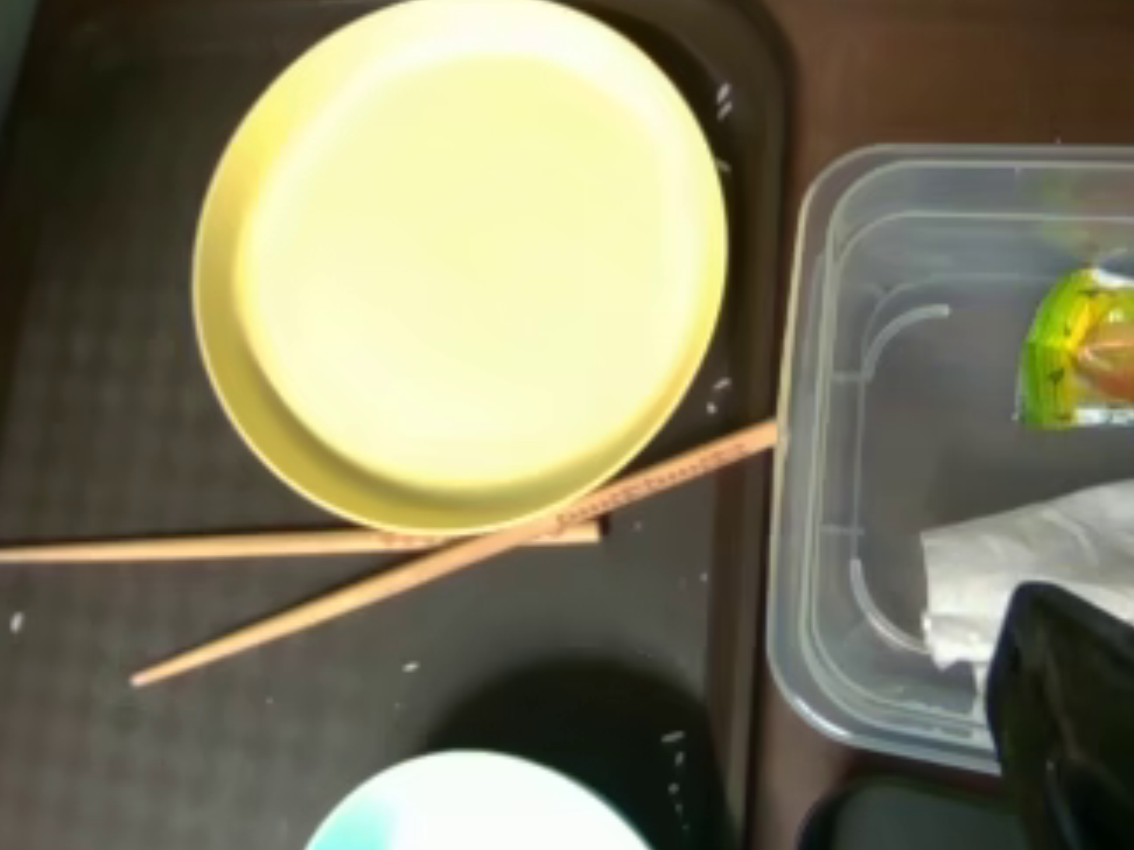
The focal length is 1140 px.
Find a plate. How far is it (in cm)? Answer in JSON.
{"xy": [463, 250], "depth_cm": 39.4}
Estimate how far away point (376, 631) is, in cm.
37.4
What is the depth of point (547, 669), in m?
0.35
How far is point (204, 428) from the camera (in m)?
0.41
